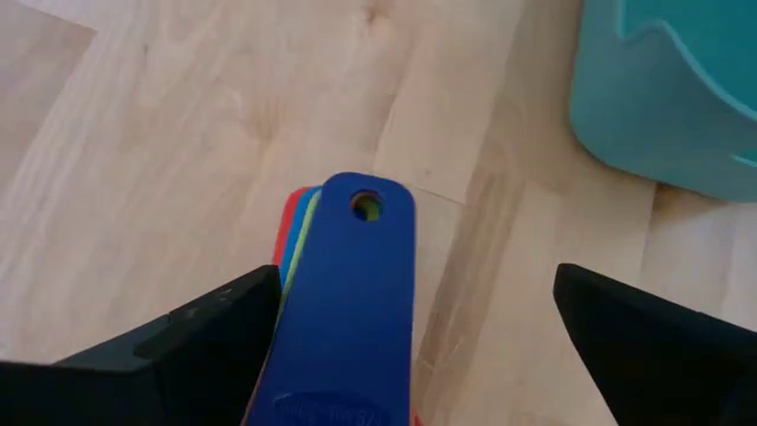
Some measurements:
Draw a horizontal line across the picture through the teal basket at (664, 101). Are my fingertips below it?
yes
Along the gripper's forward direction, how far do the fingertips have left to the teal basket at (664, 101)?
41 mm
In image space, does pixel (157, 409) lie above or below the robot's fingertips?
below
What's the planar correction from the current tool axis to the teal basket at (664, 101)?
87 mm right; 48 mm up
